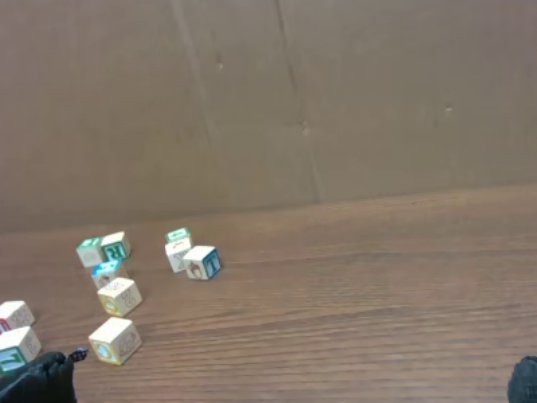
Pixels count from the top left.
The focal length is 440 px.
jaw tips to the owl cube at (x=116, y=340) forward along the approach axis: 244 millimetres
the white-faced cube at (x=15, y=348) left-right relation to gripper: left
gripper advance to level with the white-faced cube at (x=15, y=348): 256 millimetres
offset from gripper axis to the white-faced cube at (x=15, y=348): 282 millimetres to the left, then 220 millimetres down
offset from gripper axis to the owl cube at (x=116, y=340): 174 millimetres to the left, then 199 millimetres down
